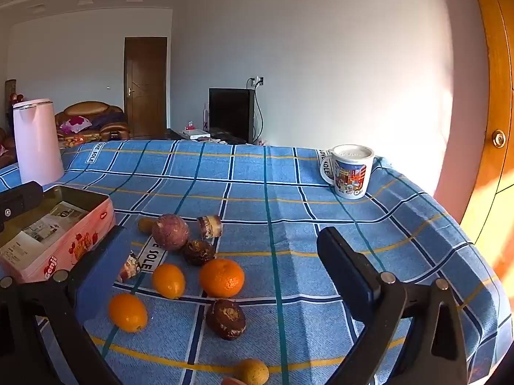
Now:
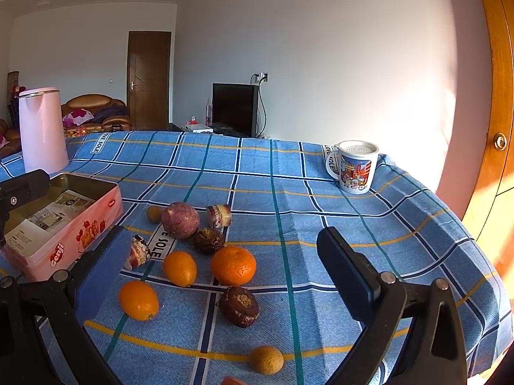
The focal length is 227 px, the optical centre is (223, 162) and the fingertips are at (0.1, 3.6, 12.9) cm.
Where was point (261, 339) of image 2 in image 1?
[248, 352]
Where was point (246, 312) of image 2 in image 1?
[232, 325]
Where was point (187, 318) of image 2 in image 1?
[175, 329]
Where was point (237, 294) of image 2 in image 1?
[223, 308]
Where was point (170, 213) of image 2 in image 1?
[160, 225]
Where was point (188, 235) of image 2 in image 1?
[178, 247]
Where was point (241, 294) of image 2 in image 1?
[228, 307]
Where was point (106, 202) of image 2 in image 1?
[98, 214]
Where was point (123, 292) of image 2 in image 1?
[113, 305]
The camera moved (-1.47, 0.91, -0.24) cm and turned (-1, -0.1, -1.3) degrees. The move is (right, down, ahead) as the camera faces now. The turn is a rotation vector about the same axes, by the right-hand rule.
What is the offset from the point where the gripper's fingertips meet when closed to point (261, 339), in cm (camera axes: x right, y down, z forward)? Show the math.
In image 1: (248, 352)
Lens distortion: too large to triangulate
Estimated depth ≈ 14.9 cm
Right of the camera ≈ 3.3 cm
Down from the camera ≈ 15.3 cm
Offset = (right, down, depth) - fingertips = (3.3, 15.3, 14.9) - (0.1, 3.6, 12.9) = (3.2, 11.7, 2.0) cm
Between the fingers? no
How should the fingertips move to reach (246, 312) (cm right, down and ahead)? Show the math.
In image 1: (232, 325)
Lens distortion: too large to triangulate
Estimated depth ≈ 15.9 cm
Right of the camera ≈ 2.0 cm
Down from the camera ≈ 12.6 cm
Offset = (right, down, depth) - fingertips = (2.0, 12.6, 15.9) - (0.1, 3.6, 12.9) = (1.9, 9.0, 3.0) cm
Between the fingers? no
